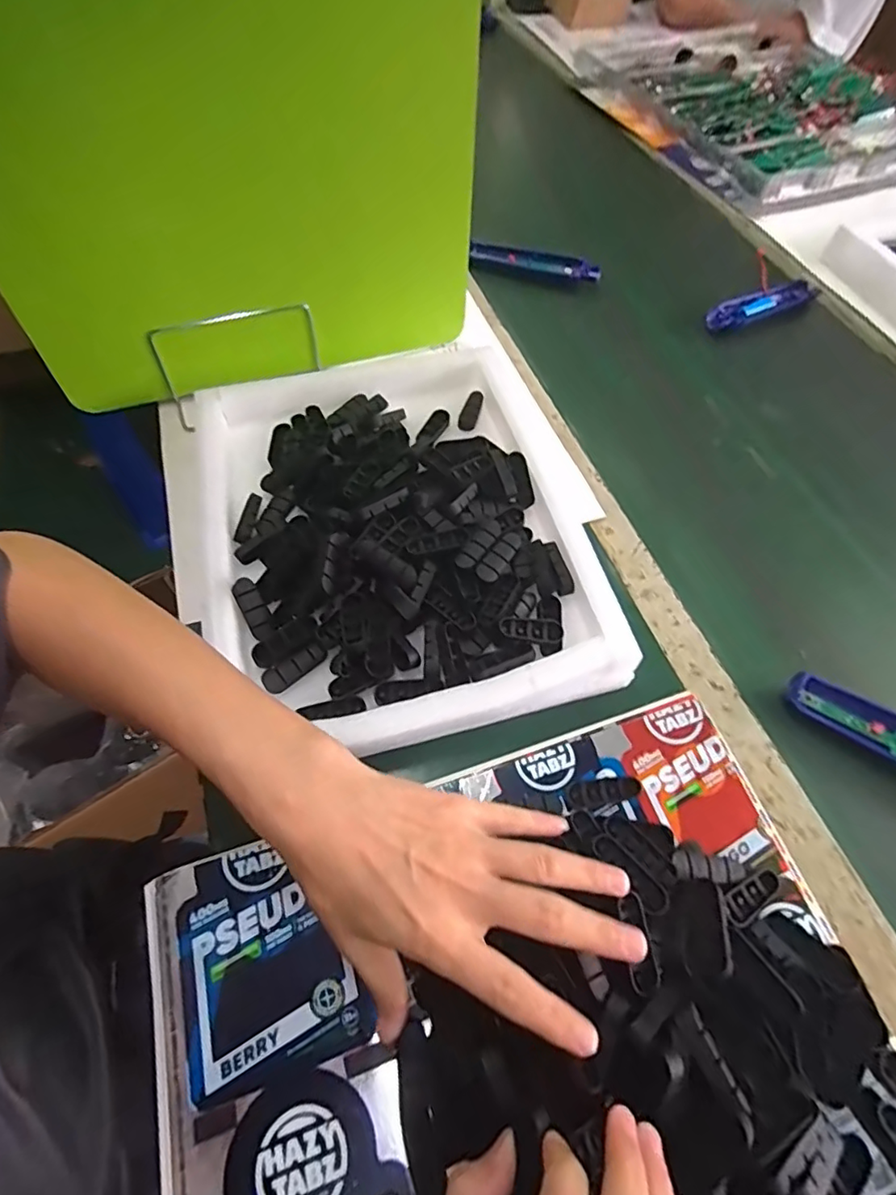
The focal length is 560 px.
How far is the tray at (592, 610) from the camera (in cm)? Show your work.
Edge pixels: (181, 620), (581, 516)
Physical size: about 33.4 cm
Apparent size = sqrt((581 - 181)^2 + (620 - 516)^2) = 413 px
Depth = focal length * physical size / apparent size = 560 * 33.4 / 413 = 45.3 cm
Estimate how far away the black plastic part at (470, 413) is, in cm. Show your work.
Edge pixels: (478, 390), (463, 432)
Physical size: about 4.2 cm
Apparent size = sqrt((478 - 463)^2 + (432 - 390)^2) = 45 px
Depth = focal length * physical size / apparent size = 560 * 4.2 / 45 = 52.3 cm
